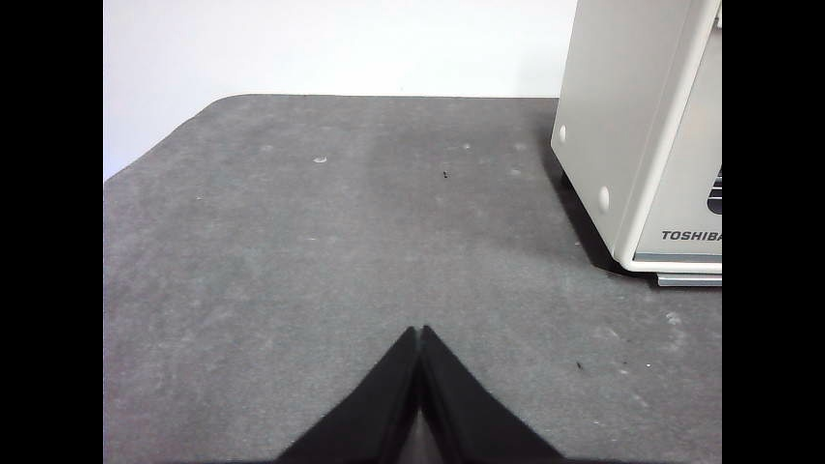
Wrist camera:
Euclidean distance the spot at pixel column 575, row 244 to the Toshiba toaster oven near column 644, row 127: 0.13 metres.
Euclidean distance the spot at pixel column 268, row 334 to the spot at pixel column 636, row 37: 0.30 metres.
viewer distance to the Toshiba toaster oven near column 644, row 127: 0.26 metres.
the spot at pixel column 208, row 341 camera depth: 0.28 metres.
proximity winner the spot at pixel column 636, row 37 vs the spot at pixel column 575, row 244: The spot at pixel column 636, row 37.
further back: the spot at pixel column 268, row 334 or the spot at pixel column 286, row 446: The spot at pixel column 268, row 334.
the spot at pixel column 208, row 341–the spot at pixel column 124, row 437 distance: 0.07 metres.
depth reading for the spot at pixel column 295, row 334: 0.28 metres.
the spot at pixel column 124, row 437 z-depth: 0.22 metres.
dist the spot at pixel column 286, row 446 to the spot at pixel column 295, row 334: 0.08 metres.
